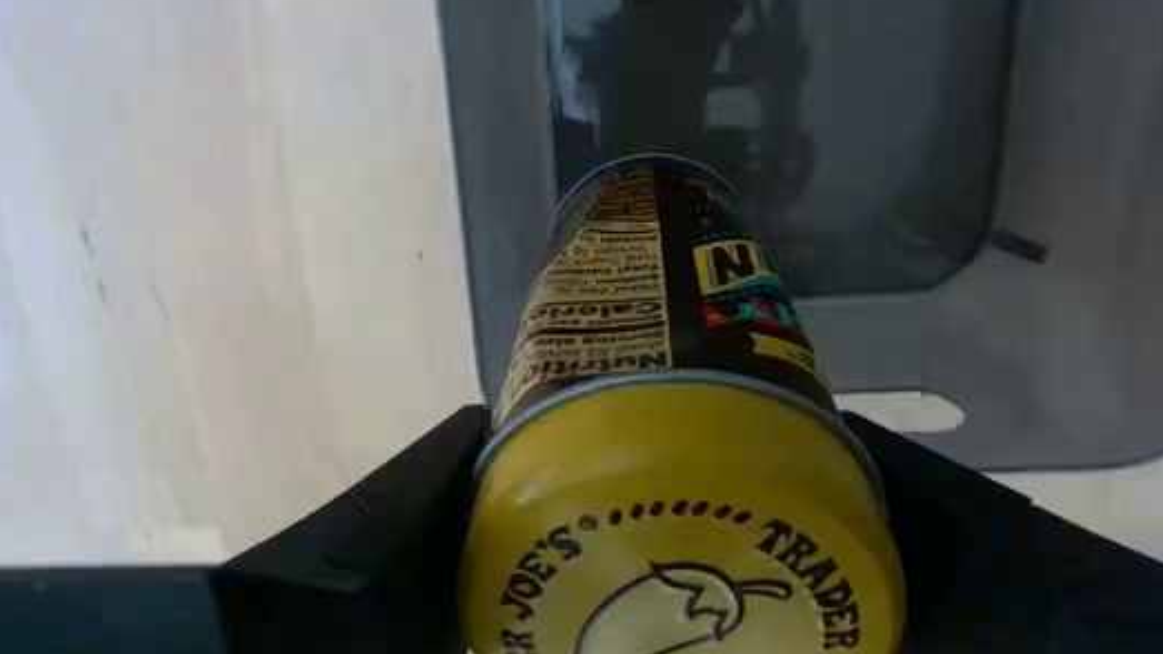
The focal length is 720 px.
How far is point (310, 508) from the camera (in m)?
0.242
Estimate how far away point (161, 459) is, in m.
0.239
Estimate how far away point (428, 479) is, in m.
0.080
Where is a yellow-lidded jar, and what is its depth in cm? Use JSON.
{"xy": [672, 512], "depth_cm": 6.8}
